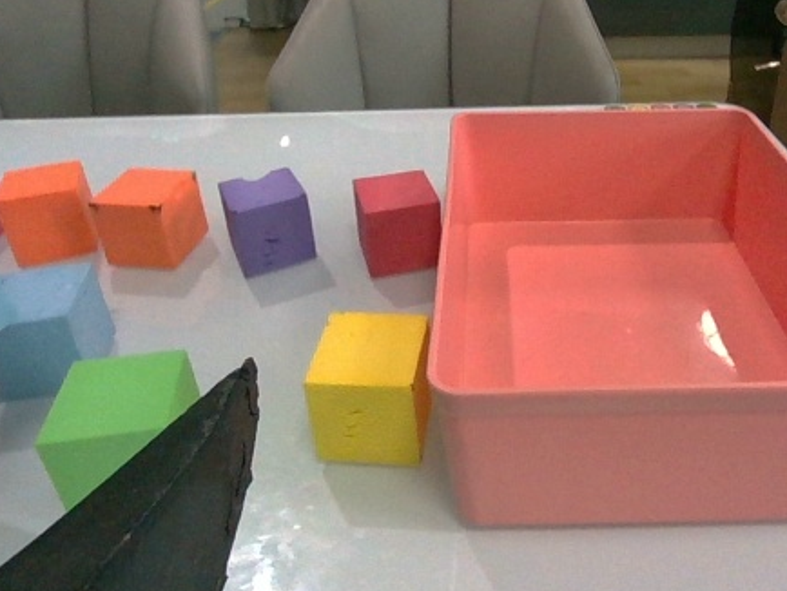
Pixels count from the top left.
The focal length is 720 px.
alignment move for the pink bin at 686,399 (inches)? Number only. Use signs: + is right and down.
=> 3.4, 6.2
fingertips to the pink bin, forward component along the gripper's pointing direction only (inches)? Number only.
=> 6.2
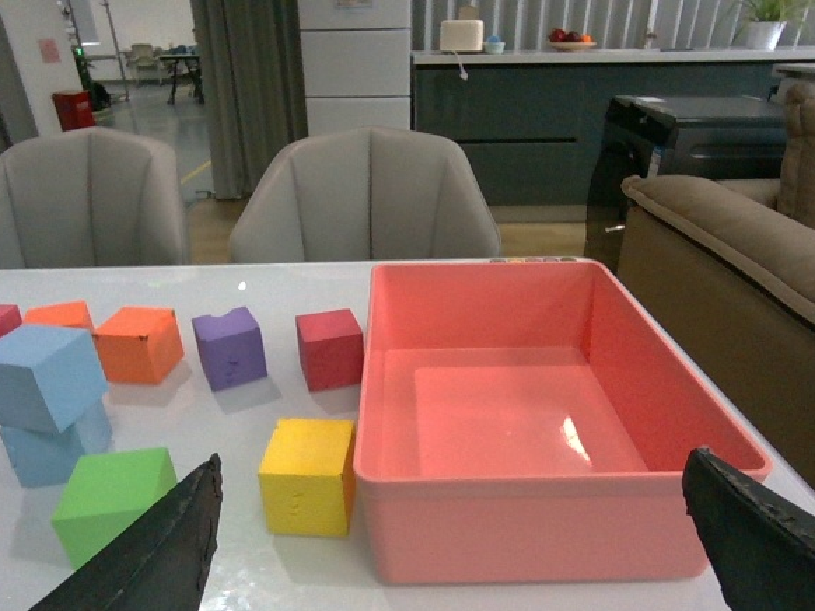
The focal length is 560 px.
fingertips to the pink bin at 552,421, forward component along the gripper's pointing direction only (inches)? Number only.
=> 13.4
